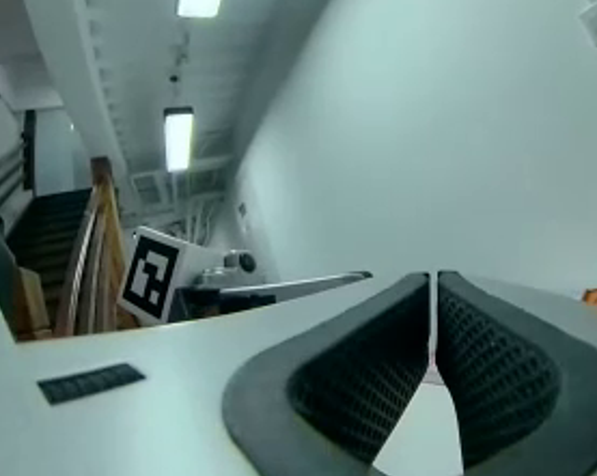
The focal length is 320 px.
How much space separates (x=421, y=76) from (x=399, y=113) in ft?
0.585

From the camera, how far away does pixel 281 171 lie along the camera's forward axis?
7.765ft

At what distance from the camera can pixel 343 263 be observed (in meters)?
1.868

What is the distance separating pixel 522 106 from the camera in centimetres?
62.3

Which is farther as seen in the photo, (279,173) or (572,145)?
(279,173)

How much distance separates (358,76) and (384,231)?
2.204ft

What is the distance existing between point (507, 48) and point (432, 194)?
564 millimetres

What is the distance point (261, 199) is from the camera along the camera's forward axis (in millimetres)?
3014

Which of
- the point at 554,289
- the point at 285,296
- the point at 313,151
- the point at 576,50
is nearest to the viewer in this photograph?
the point at 285,296

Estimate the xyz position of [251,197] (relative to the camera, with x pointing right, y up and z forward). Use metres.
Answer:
(-0.459, 0.379, 3.329)

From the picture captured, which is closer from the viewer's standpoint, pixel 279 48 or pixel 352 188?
pixel 352 188

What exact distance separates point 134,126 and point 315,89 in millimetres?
1974

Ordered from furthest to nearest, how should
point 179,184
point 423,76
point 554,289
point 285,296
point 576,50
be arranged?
point 179,184 > point 423,76 > point 554,289 > point 576,50 > point 285,296

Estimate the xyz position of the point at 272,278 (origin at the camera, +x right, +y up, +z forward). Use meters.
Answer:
(-0.251, -0.396, 3.472)

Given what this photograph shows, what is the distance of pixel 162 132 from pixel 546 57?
3.241m

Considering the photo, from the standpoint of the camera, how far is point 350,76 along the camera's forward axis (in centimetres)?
127.0

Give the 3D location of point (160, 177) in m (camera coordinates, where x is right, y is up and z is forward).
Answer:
(-1.546, 0.583, 3.794)

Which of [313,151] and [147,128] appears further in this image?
[147,128]

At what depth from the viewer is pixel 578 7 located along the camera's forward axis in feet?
1.275

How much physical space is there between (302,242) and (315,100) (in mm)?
1039

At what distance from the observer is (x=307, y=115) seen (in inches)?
69.13

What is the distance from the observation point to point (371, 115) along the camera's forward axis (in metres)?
1.217

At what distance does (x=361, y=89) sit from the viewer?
4.030 ft
